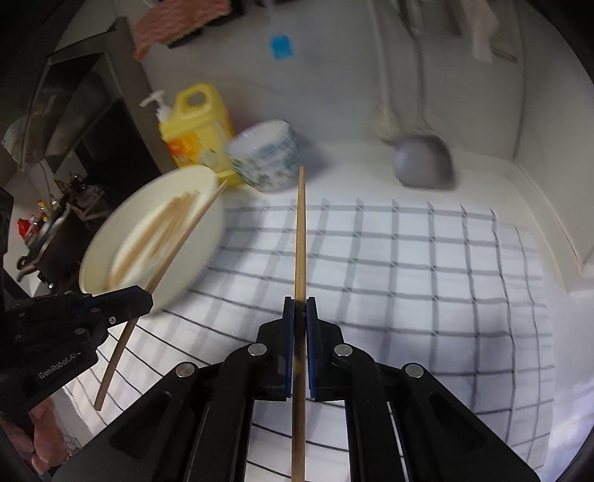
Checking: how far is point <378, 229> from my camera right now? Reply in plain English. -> It's roughly 27 cm from the lens.
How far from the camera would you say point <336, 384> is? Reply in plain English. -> About 7 cm.
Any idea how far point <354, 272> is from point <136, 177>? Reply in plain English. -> About 56 cm apart.
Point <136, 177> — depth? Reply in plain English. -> 45 cm or so.
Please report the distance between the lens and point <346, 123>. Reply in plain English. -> I'd estimate 35 cm.
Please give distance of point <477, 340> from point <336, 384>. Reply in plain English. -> It comes to 18 cm.
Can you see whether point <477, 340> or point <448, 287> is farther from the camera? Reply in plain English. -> Point <448, 287> is further.
